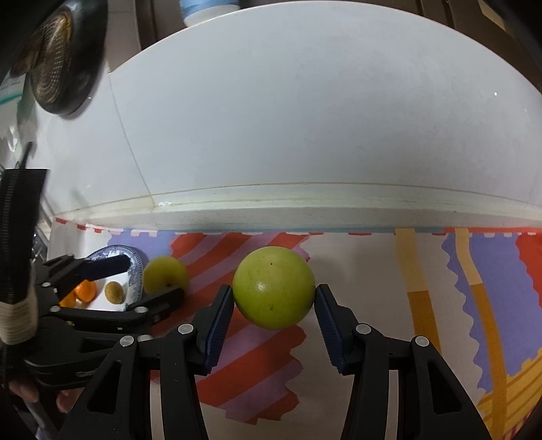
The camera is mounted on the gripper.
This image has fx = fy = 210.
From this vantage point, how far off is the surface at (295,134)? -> 0.176 metres
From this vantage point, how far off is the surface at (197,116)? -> 0.173 metres
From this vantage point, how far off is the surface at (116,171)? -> 0.231 metres
